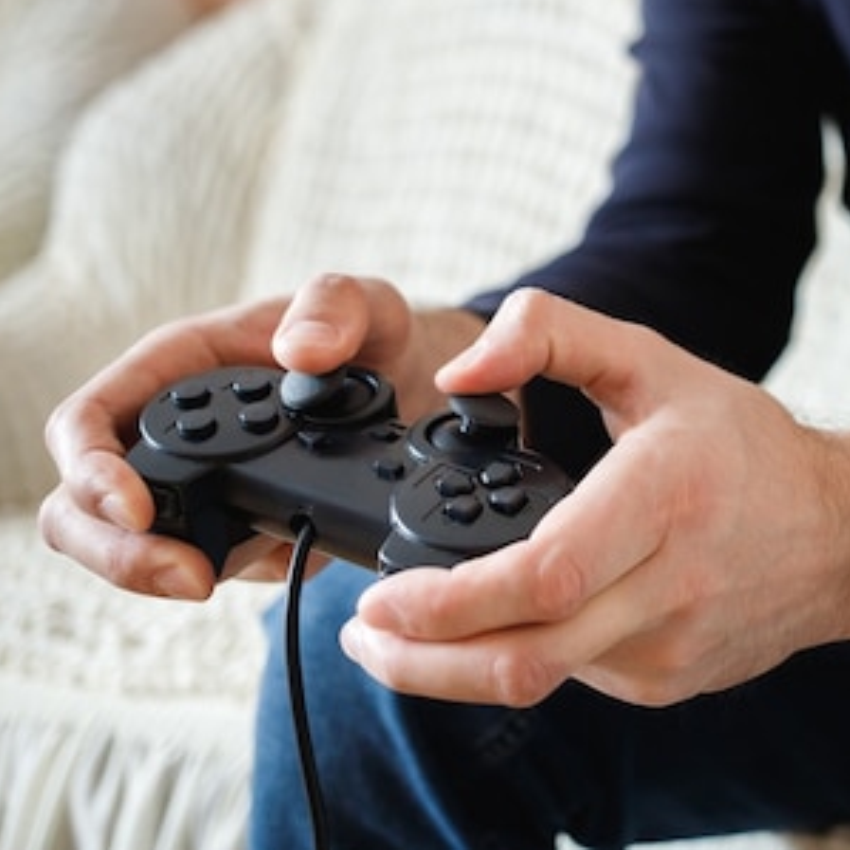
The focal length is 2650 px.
depth to the black game controller (cm) = 81.8
